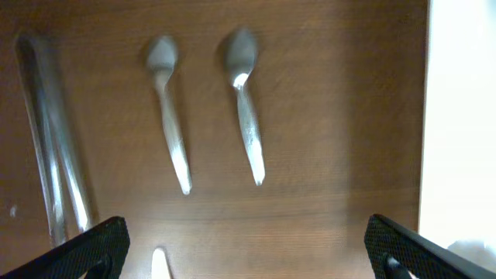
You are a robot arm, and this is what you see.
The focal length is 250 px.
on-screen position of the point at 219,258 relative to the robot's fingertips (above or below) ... Below
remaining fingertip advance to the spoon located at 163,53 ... 154 mm
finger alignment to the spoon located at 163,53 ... Left by 73 mm, up by 45 mm
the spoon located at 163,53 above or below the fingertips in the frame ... Above
